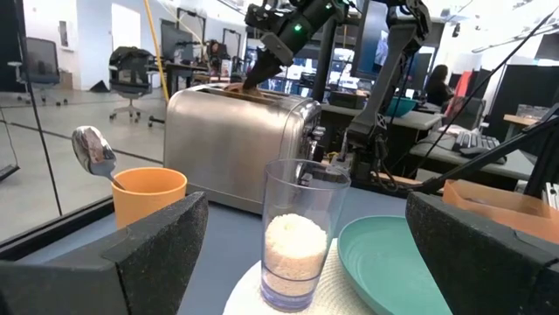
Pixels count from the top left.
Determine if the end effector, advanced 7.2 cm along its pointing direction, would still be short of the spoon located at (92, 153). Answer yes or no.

Yes.

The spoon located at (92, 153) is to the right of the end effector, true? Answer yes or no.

No.

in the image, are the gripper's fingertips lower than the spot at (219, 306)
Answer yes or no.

No.

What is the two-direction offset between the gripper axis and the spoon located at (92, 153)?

Left by 20.3 cm, down by 3.6 cm.

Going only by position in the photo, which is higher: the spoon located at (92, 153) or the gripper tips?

The spoon located at (92, 153).

